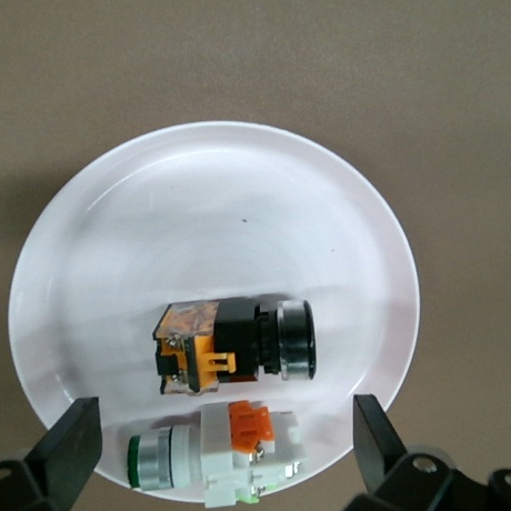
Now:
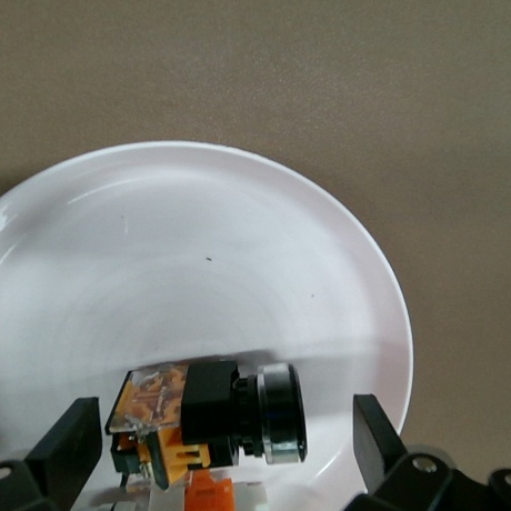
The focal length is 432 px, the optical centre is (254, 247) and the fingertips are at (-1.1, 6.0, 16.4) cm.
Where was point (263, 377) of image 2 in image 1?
[282, 310]
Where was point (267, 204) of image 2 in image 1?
[292, 173]
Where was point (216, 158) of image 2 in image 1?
[249, 134]
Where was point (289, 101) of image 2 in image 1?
[309, 84]
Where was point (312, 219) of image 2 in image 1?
[331, 184]
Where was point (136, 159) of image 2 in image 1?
[182, 137]
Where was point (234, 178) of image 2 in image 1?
[264, 151]
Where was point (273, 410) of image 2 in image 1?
[290, 336]
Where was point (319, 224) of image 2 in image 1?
[337, 189]
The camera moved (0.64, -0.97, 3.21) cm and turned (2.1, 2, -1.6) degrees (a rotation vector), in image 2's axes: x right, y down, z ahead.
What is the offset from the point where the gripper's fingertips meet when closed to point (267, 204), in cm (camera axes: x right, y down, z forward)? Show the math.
Same point in image 1: (292, 173)
Lens distortion: small
Corrected for the turn = (292, 173) rotated by (-2.1, -2, 1.6) degrees = (278, 190)
Disparity in y = 190 - 204 = -14 px
Pixels from centre = 190 - 247 = -57 px
Depth = (focal length * move down - pixels from centre * move ahead) / disparity = (432 * (-0.97) - (-57) * 3.21) / (-14) = (-419.04 - (-182.97)) / (-14) = -236.07 / (-14) = 16.9 cm
Right of the camera = (x - centre x) * depth / focal length = (267 - 254) * 16.9 / 432 = 0.5 cm
Down from the camera = (y - centre y) * depth / focal length = (204 - 247) * 16.9 / 432 = -1.7 cm
Offset = (right, down, depth) - fingertips = (0.5, -1.7, 16.9) - (-1.1, 6.0, 16.4) = (1.6, -7.7, 0.5) cm
Would closing now pinch that exact spot? no
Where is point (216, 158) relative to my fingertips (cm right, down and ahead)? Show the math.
Same point in image 1: (249, 134)
Lens distortion: small
Corrected for the turn = (249, 134) rotated by (-2.1, -2, 1.6) degrees = (237, 150)
Disparity in x = 237 - 216 = 21 px
Pixels from centre = 237 - 254 = -17 px
Depth = (focal length * move right - pixels from centre * move ahead) / disparity = (432 * 0.64 - (-17) * 3.21) / 21 = (276.48 - (-54.57)) / 21 = 331.05 / 21 = 15.8 cm
Right of the camera = (x - centre x) * depth / focal length = (216 - 254) * 15.8 / 432 = -1.4 cm
Down from the camera = (y - centre y) * depth / focal length = (158 - 247) * 15.8 / 432 = -3.3 cm
Offset = (right, down, depth) - fingertips = (-1.4, -3.3, 15.8) - (-1.1, 6.0, 16.4) = (-0.3, -9.3, -0.6) cm
Would closing now pinch that exact spot? no
